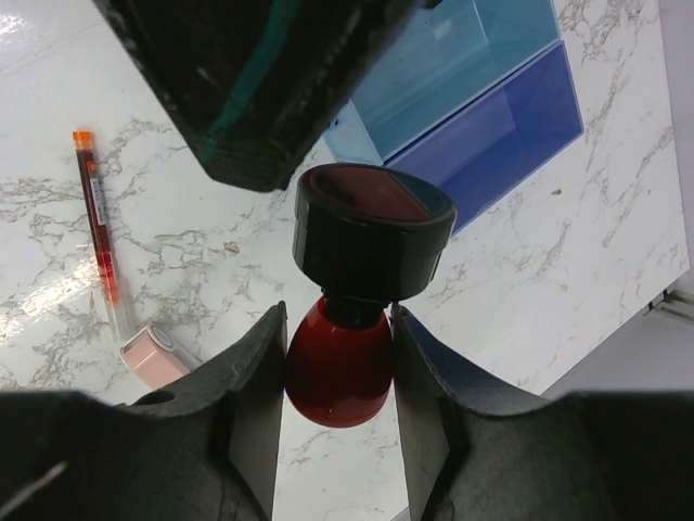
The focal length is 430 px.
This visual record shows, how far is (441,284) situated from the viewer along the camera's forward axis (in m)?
0.403

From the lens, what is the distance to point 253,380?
0.088 meters

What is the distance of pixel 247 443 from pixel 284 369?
4.7 centimetres

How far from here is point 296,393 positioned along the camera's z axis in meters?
0.127

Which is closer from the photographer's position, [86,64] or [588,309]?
[86,64]

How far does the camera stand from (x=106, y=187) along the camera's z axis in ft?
0.905

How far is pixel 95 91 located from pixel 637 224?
0.550 m

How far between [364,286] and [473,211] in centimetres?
23.3

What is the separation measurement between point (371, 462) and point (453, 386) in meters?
0.391

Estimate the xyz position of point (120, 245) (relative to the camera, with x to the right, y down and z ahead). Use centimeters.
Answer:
(-15.3, -1.1, 28.8)

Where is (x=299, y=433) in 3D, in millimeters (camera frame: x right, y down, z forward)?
(-41, 157, 386)

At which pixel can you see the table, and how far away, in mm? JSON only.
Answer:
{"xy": [564, 271], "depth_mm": 464}

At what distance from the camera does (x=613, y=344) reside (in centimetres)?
57.9

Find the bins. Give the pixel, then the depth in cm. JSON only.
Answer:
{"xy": [510, 119], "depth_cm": 38.0}

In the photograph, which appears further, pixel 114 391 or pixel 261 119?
pixel 114 391

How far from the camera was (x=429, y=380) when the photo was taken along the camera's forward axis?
8.5cm

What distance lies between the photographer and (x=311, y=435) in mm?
391

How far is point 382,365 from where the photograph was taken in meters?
0.124

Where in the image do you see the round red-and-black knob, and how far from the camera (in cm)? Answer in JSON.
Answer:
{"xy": [374, 228], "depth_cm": 9.3}

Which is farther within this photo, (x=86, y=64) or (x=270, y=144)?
(x=86, y=64)
